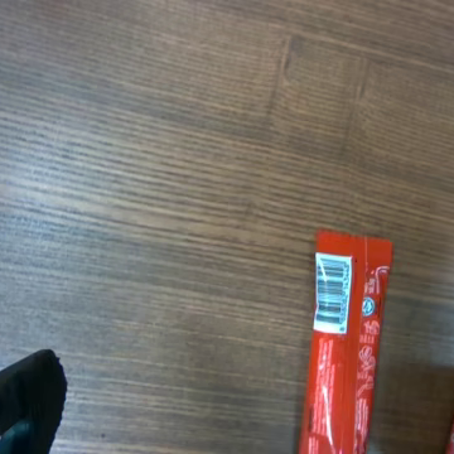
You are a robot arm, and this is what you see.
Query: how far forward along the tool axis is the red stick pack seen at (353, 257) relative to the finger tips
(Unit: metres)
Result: It's 0.083 metres.
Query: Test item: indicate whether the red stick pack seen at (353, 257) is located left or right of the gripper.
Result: My answer: right.
